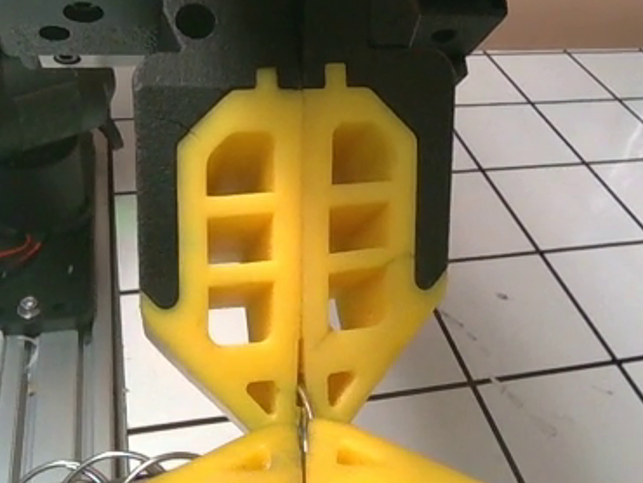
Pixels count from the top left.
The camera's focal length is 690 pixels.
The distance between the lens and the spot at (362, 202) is 11.3 cm.
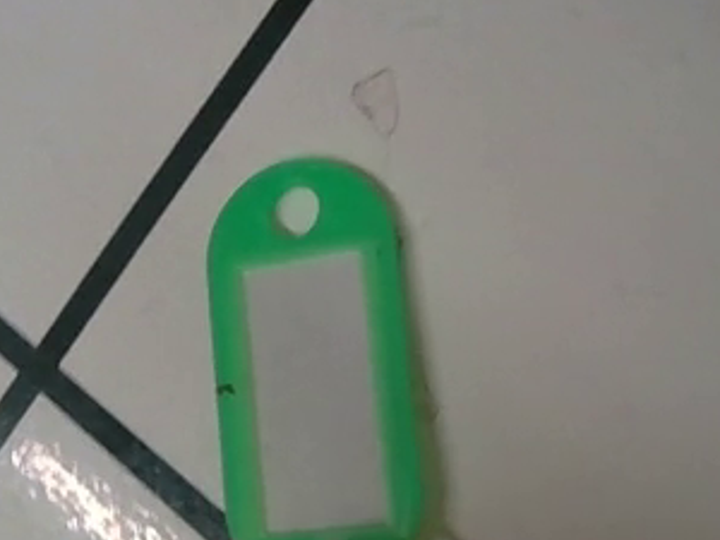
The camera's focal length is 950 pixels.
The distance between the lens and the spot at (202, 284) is 11.2 cm.
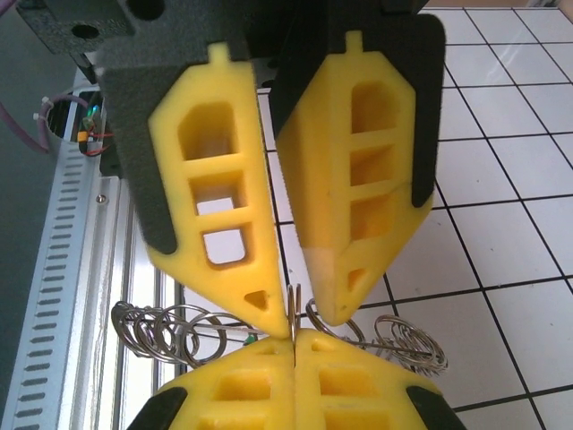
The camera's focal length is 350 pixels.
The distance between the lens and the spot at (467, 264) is 37.6 cm.
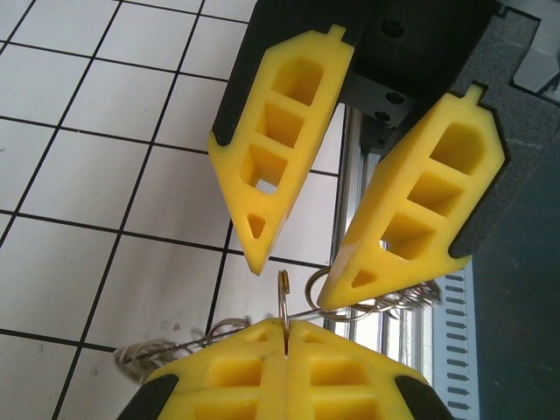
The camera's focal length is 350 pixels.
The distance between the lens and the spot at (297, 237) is 33.3 cm.
